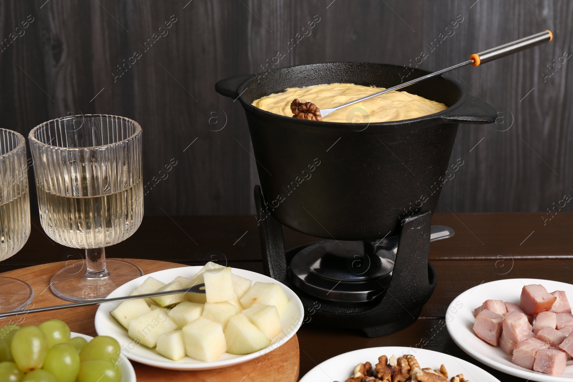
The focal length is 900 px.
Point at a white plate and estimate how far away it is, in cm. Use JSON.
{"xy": [188, 362], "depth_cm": 62.6}
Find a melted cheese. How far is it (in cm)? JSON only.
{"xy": [356, 111], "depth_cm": 73.0}
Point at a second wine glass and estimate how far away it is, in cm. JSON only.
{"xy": [88, 197], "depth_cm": 70.7}
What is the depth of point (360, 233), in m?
0.709
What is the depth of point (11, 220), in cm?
69.4
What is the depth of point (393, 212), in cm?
70.4
